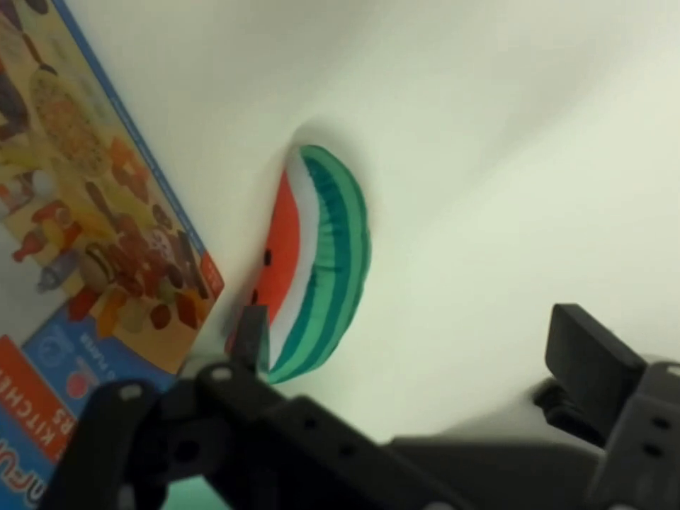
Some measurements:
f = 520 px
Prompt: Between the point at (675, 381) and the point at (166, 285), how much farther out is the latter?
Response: 4.7in

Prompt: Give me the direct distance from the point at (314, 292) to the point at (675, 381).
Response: 5.4in

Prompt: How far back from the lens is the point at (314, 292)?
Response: 8.8in

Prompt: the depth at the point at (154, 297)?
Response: 8.8in

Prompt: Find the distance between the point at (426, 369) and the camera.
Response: 12.1in

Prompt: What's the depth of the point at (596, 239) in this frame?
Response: 9.9in

